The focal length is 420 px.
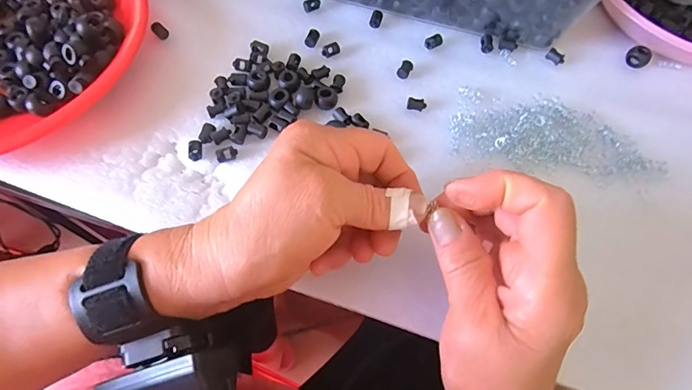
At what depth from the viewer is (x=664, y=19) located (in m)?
0.361

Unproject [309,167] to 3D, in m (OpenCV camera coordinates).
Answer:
(-0.017, -0.013, 0.199)

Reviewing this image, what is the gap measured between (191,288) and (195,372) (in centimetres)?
4.1

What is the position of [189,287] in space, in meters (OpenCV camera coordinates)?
(-0.073, 0.043, 0.197)

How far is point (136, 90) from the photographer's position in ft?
1.106

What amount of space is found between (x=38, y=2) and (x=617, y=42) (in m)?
0.491

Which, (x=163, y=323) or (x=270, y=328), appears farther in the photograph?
(x=270, y=328)

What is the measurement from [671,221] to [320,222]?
249mm

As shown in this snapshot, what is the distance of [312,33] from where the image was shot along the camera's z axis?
35.2 centimetres

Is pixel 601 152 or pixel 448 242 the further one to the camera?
pixel 601 152

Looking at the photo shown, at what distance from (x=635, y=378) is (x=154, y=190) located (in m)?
0.324

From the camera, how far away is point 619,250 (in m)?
0.280

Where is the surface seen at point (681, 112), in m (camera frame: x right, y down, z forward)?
(0.264, -0.065, 0.331)

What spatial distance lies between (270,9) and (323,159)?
22.5 cm

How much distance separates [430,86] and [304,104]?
103mm

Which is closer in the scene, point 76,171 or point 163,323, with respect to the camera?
point 163,323

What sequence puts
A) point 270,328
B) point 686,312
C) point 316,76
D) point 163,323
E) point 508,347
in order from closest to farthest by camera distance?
1. point 508,347
2. point 163,323
3. point 686,312
4. point 316,76
5. point 270,328

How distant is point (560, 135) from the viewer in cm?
31.4

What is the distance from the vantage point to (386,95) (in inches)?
13.15

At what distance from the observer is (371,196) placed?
0.216m

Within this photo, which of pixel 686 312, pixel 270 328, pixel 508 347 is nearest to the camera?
pixel 508 347

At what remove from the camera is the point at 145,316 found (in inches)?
7.76

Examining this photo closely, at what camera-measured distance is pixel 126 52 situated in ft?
1.027
